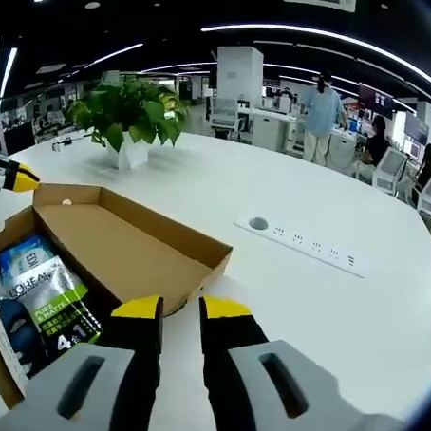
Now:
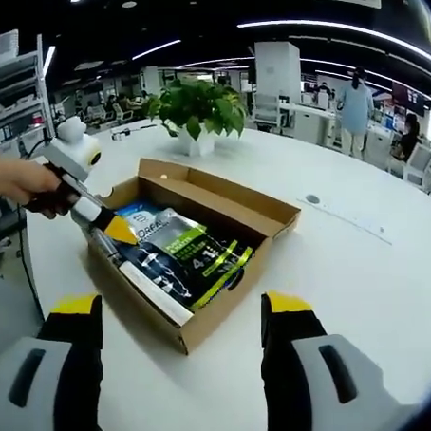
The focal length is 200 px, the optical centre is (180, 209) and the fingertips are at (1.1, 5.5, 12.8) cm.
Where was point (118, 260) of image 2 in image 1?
out of view
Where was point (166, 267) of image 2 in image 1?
[28, 342]
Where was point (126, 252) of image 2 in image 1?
[2, 309]
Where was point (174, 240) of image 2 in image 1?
[46, 304]
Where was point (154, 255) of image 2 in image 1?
[21, 322]
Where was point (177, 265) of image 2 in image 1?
[39, 342]
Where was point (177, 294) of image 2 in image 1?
[31, 376]
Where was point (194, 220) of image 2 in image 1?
[78, 276]
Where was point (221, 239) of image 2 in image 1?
[97, 313]
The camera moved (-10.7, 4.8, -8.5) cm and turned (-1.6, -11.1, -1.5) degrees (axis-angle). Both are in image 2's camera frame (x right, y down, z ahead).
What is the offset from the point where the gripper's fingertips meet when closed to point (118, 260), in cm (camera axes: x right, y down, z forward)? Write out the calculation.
Match in image 1: out of view, so can't triangulate
Depth ≈ 25.0 cm
Right of the camera ≈ -8.2 cm
Down from the camera ≈ 6.8 cm
Offset = (right, down, depth) - fingertips = (-8.2, 6.8, 25.0) - (1.1, 5.5, 12.8) = (-9.3, 1.3, 12.2) cm
Would closing now pinch that exact spot? no
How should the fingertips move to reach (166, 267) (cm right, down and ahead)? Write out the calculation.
Match in image 1: (28, 342)
Lens distortion: too large to triangulate
Depth ≈ 23.3 cm
Right of the camera ≈ -1.7 cm
Down from the camera ≈ 6.9 cm
Offset = (right, down, depth) - fingertips = (-1.7, 6.9, 23.3) - (1.1, 5.5, 12.8) = (-2.8, 1.4, 10.5) cm
Would closing now pinch that exact spot? no
